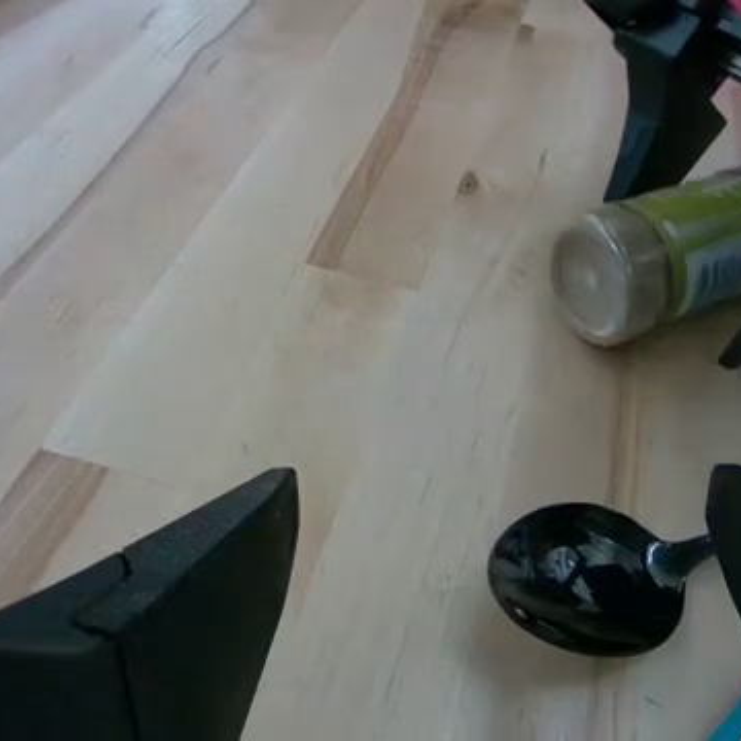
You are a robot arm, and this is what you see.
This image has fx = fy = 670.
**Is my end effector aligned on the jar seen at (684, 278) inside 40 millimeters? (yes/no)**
no

